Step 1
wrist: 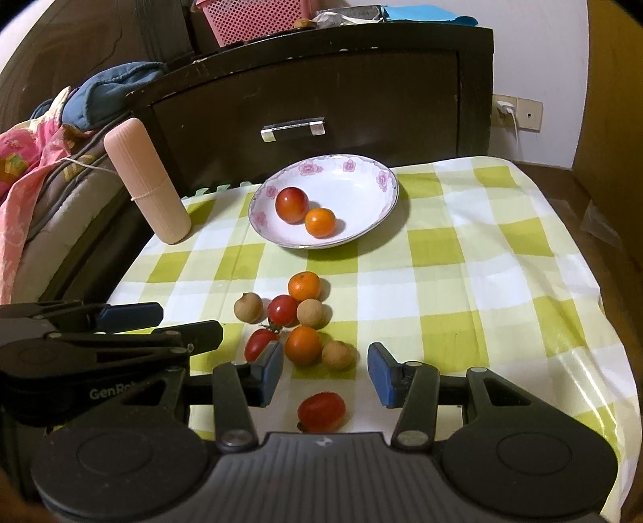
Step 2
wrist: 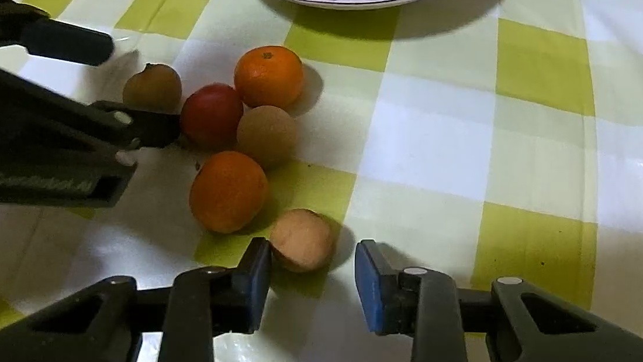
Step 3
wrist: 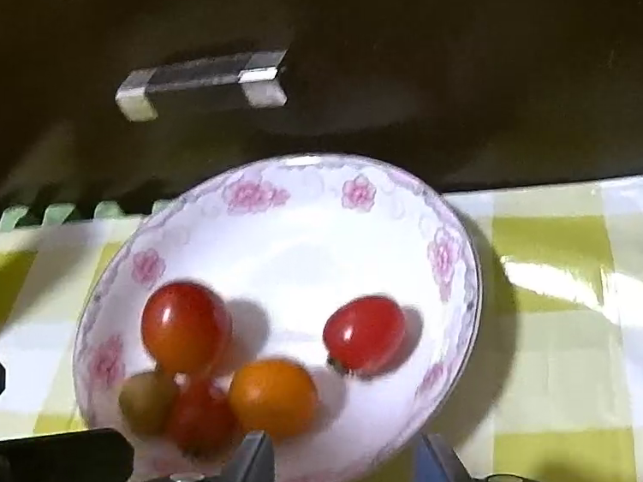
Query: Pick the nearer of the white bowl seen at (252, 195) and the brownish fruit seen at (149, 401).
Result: The brownish fruit
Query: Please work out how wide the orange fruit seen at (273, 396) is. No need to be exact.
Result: 3 cm
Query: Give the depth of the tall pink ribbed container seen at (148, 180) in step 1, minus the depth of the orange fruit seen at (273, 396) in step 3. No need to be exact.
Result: 8 cm
